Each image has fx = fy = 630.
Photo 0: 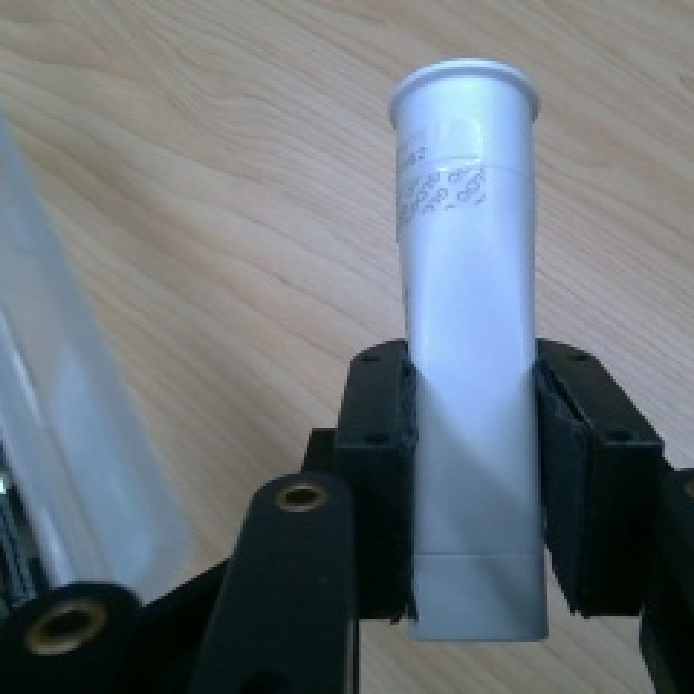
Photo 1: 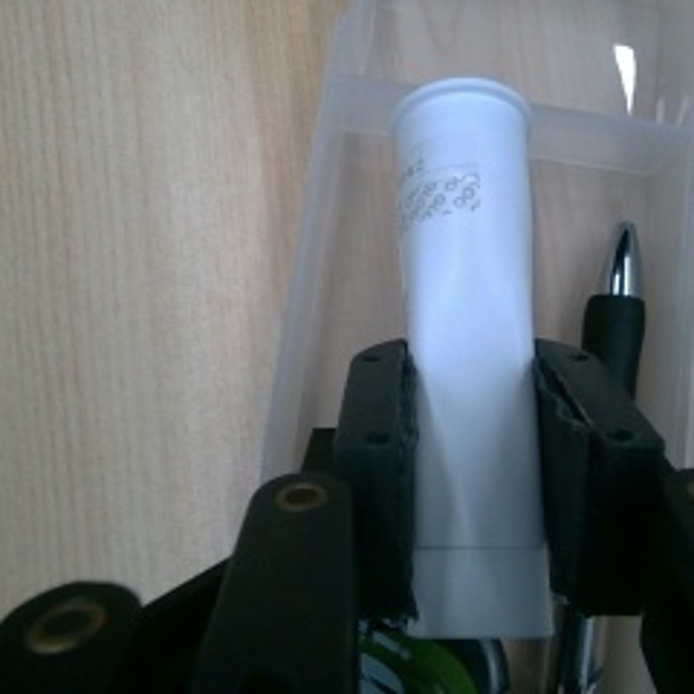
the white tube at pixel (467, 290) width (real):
1.8 centimetres.
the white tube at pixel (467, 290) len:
8.5 centimetres.
